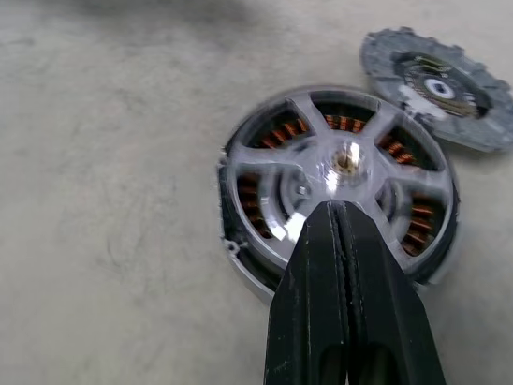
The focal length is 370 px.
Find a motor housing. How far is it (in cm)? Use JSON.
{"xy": [338, 188], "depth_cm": 11.3}
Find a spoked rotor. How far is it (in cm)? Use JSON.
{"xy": [342, 165], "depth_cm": 11.6}
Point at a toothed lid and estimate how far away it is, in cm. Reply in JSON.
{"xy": [440, 90], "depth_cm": 17.0}
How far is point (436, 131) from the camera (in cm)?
14.7
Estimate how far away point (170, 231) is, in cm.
12.6
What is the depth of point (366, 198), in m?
0.116
